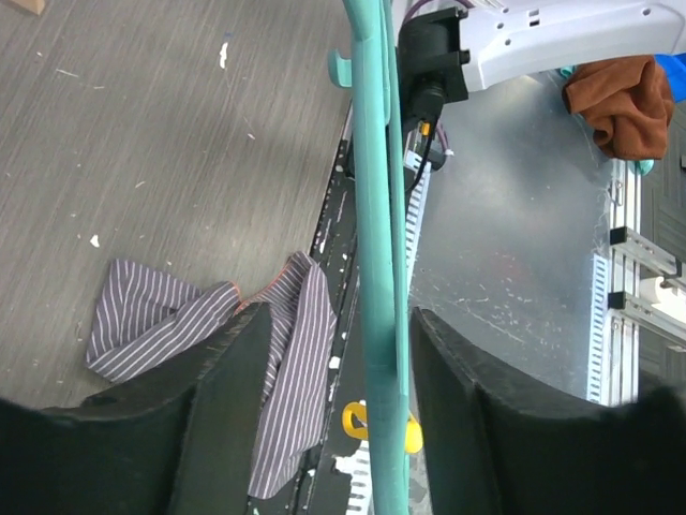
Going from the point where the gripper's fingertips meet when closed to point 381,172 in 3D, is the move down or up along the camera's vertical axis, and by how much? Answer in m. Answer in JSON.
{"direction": "up", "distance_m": 0.044}

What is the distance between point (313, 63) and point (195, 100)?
0.155 meters

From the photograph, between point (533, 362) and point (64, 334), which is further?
point (533, 362)

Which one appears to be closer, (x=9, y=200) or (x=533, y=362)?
(x=9, y=200)

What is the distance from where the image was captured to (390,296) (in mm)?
140

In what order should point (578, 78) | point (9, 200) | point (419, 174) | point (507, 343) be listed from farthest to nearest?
point (578, 78) > point (507, 343) > point (419, 174) > point (9, 200)

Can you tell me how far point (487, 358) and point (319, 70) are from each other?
0.511m

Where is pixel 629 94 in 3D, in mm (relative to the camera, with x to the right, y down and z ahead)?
(463, -262, 741)

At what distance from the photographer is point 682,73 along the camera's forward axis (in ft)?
2.757

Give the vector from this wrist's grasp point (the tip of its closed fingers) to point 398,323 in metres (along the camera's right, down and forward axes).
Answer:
(0.019, 0.001, -0.007)

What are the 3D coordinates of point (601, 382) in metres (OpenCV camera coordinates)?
(0.388, 0.187, 0.686)

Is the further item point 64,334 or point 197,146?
point 197,146

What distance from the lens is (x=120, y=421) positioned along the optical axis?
4.6 centimetres

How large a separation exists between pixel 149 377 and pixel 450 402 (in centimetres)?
5.7

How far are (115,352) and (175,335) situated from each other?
0.048 metres

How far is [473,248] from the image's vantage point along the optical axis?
2.002 ft

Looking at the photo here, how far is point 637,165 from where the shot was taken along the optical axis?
2.824 feet

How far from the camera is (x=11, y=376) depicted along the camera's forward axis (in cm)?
34.9

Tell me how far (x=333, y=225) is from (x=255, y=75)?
183 mm

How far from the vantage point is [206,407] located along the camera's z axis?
0.075m

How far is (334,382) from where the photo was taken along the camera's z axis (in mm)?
477

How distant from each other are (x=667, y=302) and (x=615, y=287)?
13.3 centimetres

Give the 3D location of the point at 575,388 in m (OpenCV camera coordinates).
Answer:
(0.331, 0.187, 0.655)

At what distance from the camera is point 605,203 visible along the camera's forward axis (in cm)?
78.4

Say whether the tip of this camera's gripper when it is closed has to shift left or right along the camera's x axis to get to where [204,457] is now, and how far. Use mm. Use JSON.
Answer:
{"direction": "left", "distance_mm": 20}

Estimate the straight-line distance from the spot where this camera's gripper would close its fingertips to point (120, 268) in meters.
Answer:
0.298

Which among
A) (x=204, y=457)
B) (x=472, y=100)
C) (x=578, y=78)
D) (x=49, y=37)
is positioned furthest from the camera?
(x=578, y=78)
